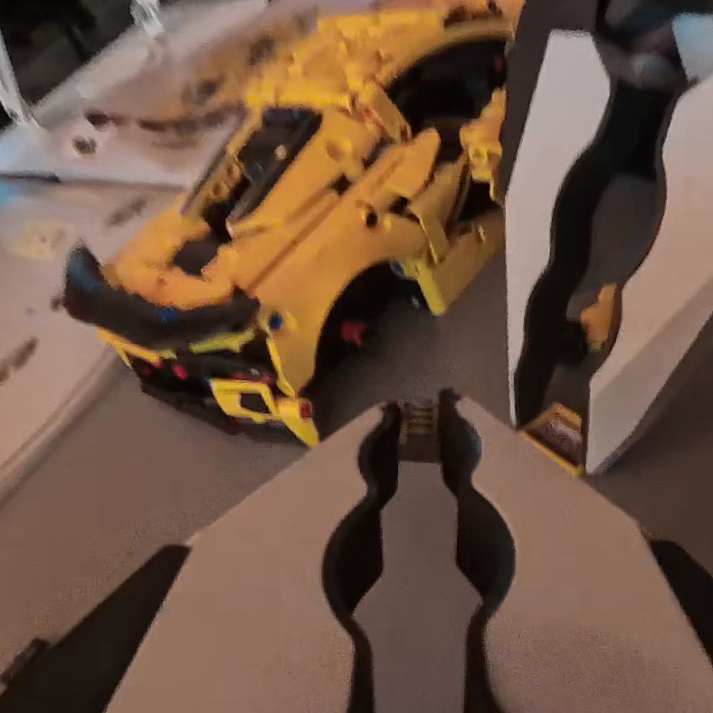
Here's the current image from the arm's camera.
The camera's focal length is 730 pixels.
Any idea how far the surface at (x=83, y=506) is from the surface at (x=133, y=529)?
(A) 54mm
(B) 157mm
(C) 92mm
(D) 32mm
D
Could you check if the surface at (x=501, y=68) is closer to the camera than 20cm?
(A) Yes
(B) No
B
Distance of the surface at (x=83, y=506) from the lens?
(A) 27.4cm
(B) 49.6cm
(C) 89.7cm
A
